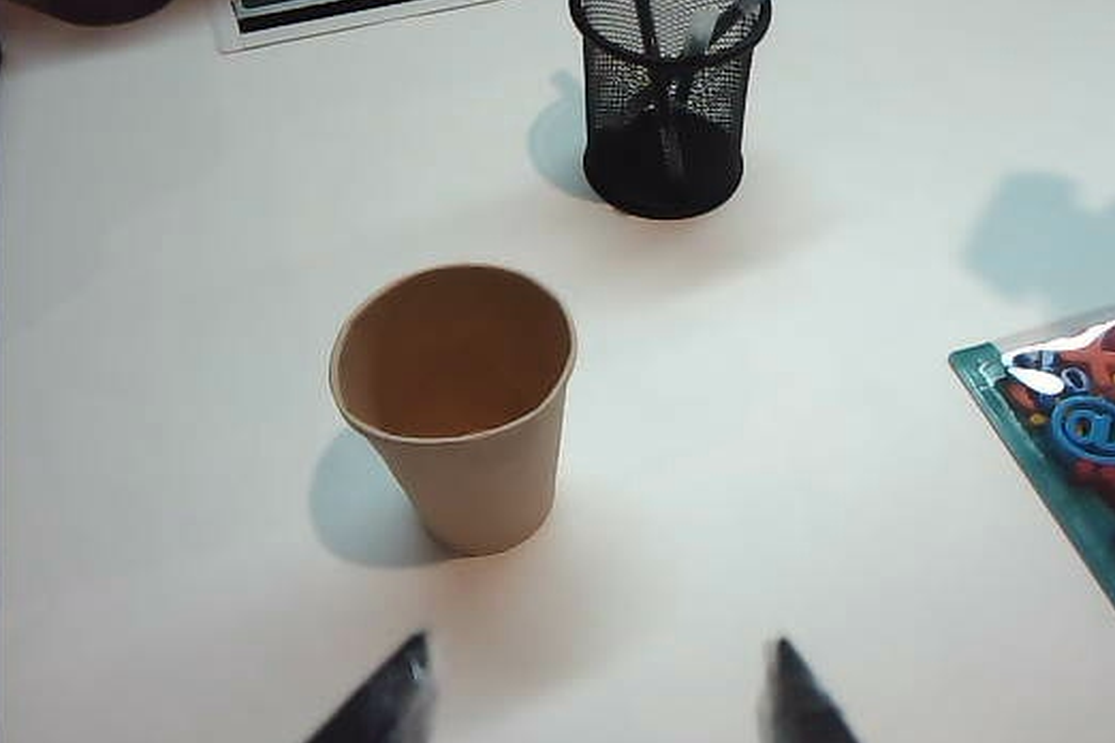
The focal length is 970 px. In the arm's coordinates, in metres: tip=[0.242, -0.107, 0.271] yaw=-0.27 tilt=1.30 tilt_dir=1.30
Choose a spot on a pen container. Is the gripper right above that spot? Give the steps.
Pen container: at (663, 114)
Where the gripper would land: below the picture
Offset right in the picture ≈ -0.008 m
Offset up in the picture ≈ 0.321 m
Picture right, in the arm's axes = (cos(yaw), sin(yaw)) = (cos(-0.27), sin(-0.27)) = (0.964, -0.267)
Picture up, in the arm's axes = (-sin(yaw), cos(yaw)) = (0.267, 0.964)
Move = offset right × picture right + offset up × picture up = -0.008 × (0.964, -0.267) + 0.321 × (0.267, 0.964) = (0.078, 0.312) m
New position = tip + move = (0.242, -0.107) + (0.078, 0.312) = (0.320, 0.205) m
Length of the move = √(0.078² + 0.312²) = 0.322 m
Lined up (within 0.02 m)? 0.322 ≥ 0.02, so no
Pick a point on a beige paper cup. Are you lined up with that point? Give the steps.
Beige paper cup: at (449, 370)
Where the gripper would land: below the picture
Offset right in the picture ≈ -0.083 m
Offset up in the picture ≈ 0.193 m
Picture right, in the arm's axes = (cos(yaw), sin(yaw)) = (cos(-0.27), sin(-0.27)) = (0.964, -0.267)
Picture up, in the arm's axes = (-sin(yaw), cos(yaw)) = (0.267, 0.964)
Move = offset right × picture right + offset up × picture up = -0.083 × (0.964, -0.267) + 0.193 × (0.267, 0.964) = (-0.028, 0.208) m
New position = tip + move = (0.242, -0.107) + (-0.028, 0.208) = (0.214, 0.101) m
Length of the move = √((-0.028)² + 0.208²) = 0.210 m
Lined up (within 0.02 m)? 0.210 ≥ 0.02, so no
